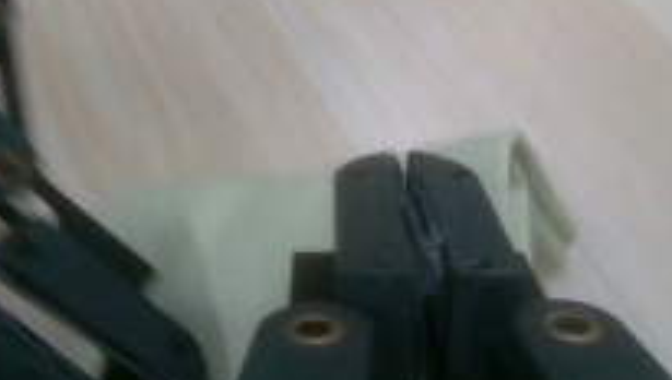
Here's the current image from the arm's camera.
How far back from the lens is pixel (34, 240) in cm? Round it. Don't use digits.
ten centimetres
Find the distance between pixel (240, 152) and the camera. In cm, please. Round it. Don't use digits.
seventeen centimetres
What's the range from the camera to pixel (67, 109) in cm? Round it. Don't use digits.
eighteen centimetres
